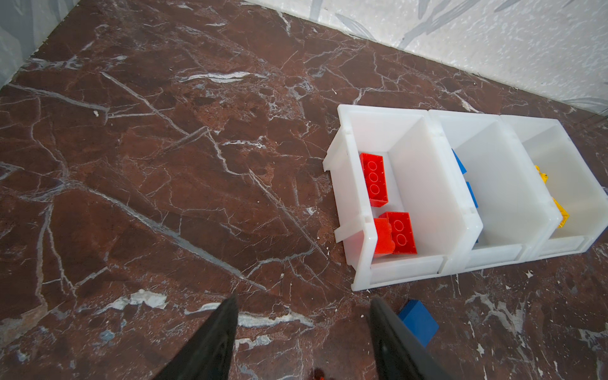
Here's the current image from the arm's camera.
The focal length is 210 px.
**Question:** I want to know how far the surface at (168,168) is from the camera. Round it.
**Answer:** 25 cm

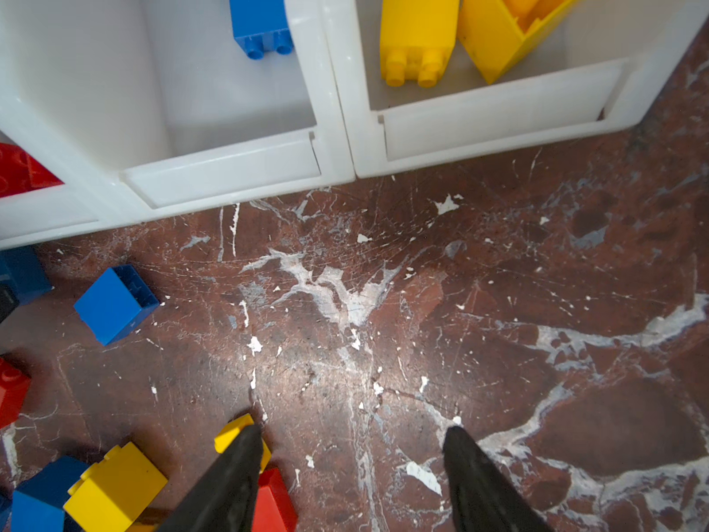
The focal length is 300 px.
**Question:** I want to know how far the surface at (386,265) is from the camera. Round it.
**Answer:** 18 cm

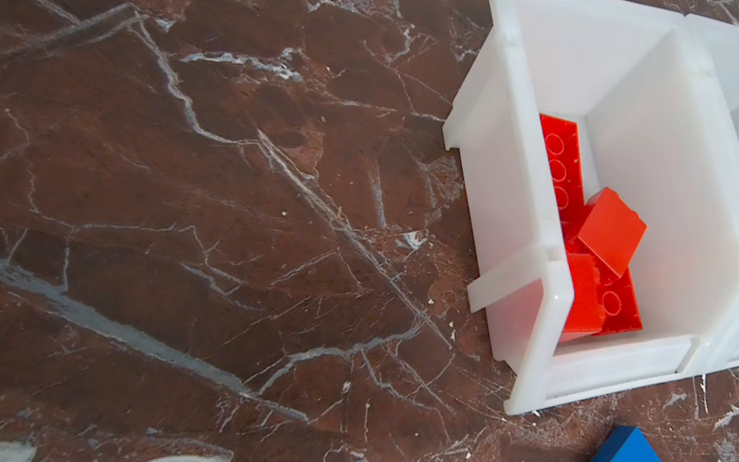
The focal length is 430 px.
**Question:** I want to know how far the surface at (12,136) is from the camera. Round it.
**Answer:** 22 cm

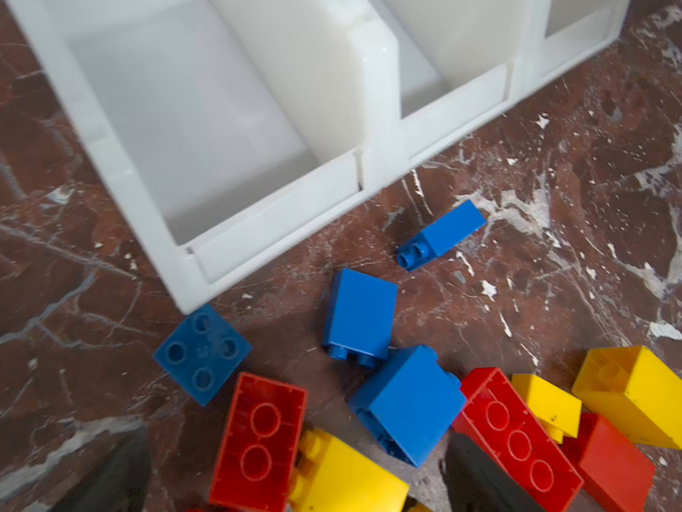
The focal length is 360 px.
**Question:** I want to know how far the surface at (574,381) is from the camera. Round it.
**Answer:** 24 cm

